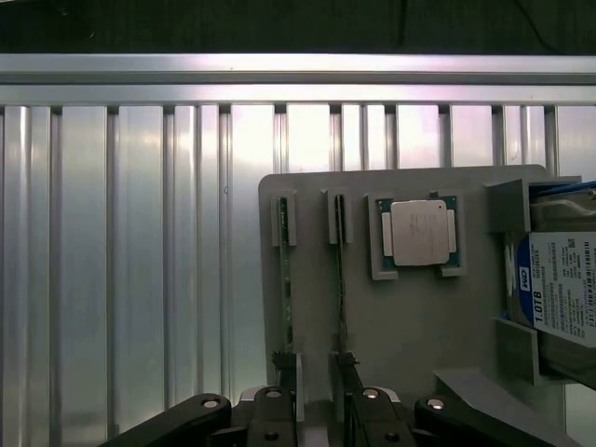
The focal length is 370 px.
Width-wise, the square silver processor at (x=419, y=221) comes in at 3.7 cm.
